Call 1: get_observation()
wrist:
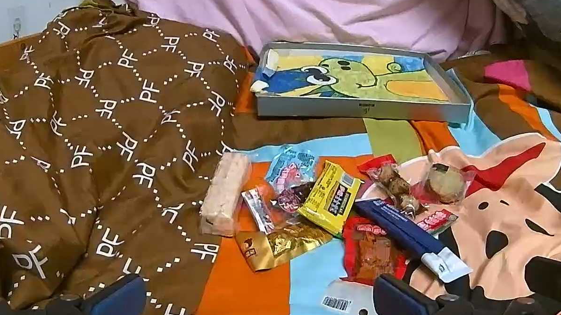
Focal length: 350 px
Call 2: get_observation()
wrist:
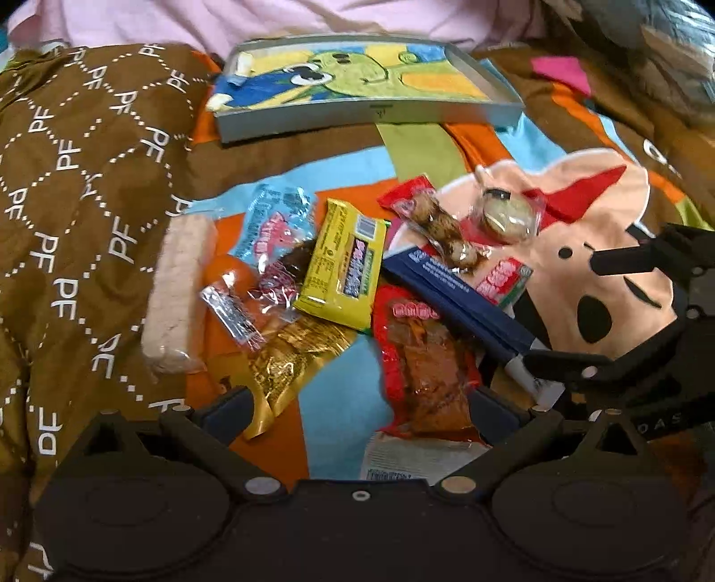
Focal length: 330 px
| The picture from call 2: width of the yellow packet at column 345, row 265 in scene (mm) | 50 |
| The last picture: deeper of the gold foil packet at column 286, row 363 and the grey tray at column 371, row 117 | grey tray |
